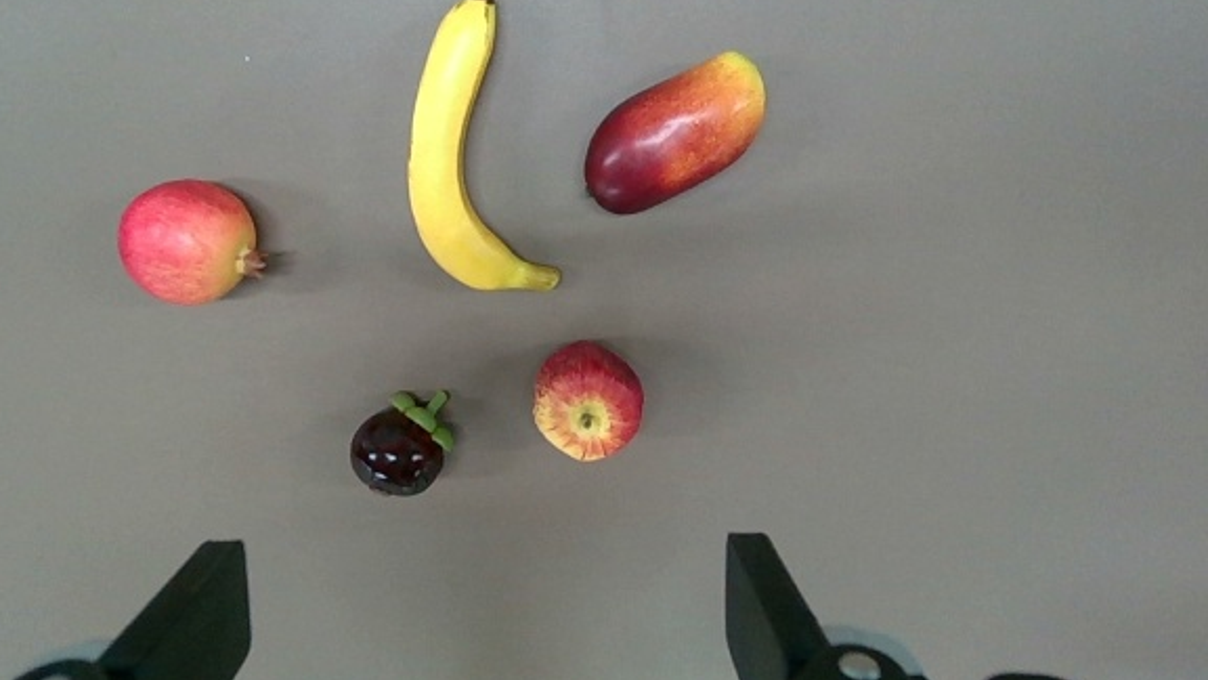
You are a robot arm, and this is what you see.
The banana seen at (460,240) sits 0.505 m from the camera.
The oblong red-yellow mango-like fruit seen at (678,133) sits 0.467 m from the camera.
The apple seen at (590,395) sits 0.510 m from the camera.
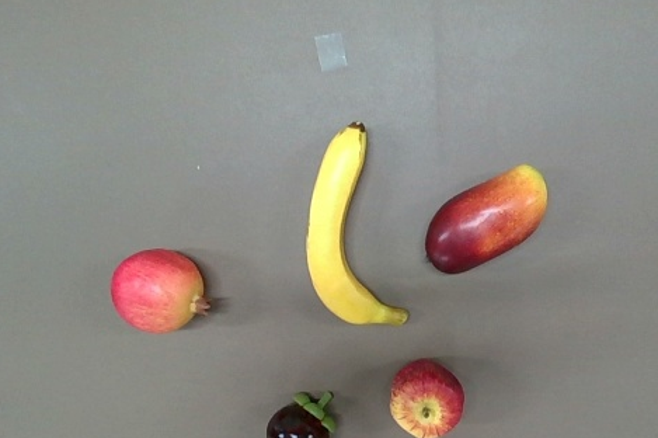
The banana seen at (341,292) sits 0.503 m from the camera.
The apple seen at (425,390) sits 0.508 m from the camera.
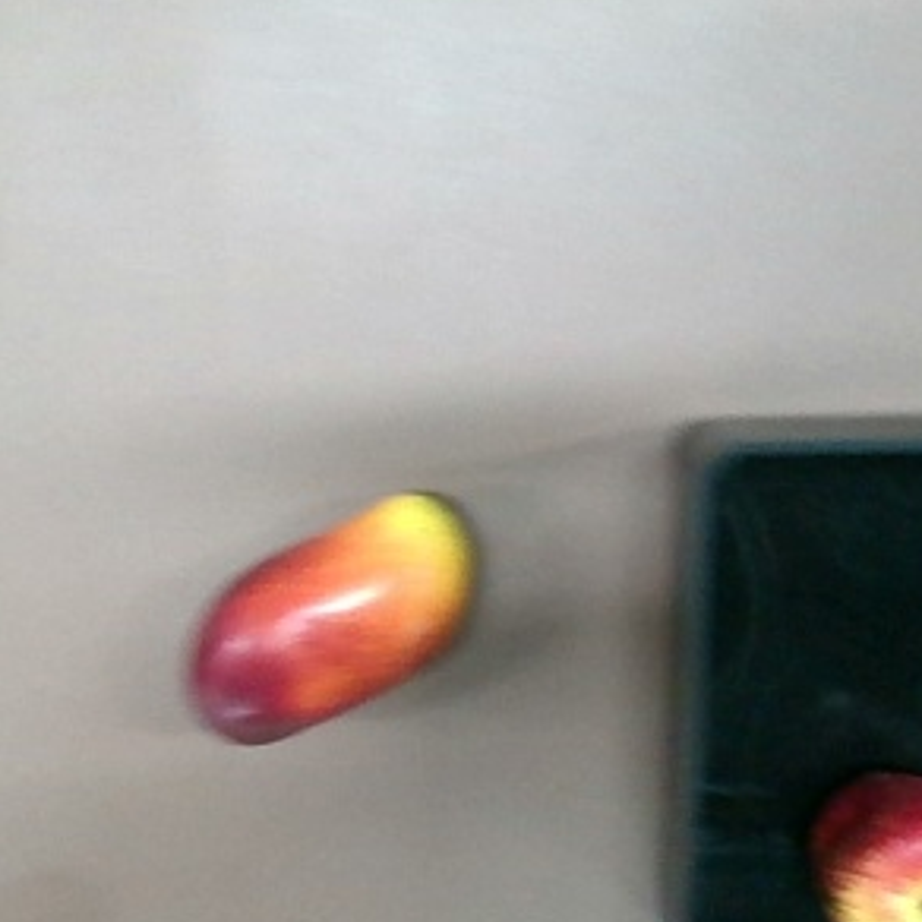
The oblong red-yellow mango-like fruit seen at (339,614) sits 0.439 m from the camera.
